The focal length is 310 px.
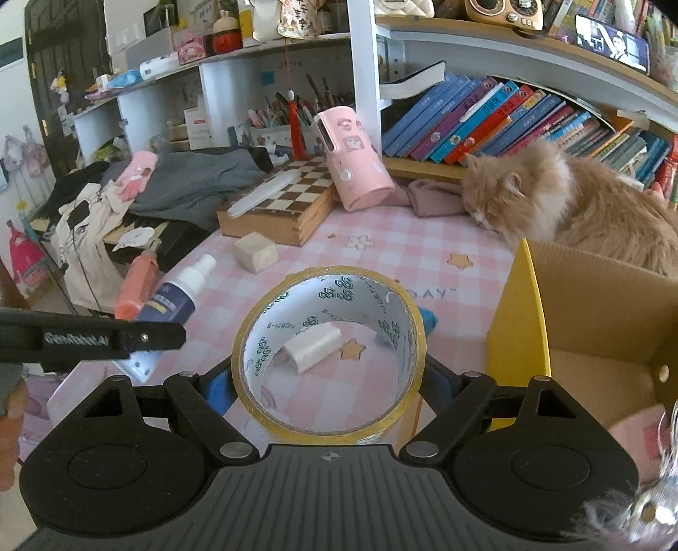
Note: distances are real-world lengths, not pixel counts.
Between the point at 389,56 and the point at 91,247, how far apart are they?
79.8cm

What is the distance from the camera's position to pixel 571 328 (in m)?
0.239

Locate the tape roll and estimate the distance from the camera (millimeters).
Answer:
[329, 360], 288 millimeters

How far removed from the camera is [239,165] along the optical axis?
1.791 ft

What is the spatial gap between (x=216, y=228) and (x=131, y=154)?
656mm

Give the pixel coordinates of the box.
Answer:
(593, 322)

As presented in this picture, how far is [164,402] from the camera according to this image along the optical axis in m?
0.075

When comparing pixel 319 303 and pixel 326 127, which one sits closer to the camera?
pixel 319 303

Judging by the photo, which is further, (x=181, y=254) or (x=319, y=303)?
(x=181, y=254)

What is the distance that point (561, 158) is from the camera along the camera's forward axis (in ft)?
1.131

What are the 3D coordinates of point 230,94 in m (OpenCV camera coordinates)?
(-0.257, -0.496, 0.705)

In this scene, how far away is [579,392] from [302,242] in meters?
0.390

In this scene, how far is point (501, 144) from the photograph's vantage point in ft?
1.620

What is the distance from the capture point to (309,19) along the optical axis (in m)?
0.439

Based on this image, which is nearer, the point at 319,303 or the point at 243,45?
the point at 319,303

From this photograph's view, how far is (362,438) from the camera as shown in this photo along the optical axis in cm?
9.3

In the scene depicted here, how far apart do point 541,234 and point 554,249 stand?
198mm

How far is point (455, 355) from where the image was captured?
27.8cm

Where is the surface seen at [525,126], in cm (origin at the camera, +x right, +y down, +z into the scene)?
(36.7, -28.8, 45.3)
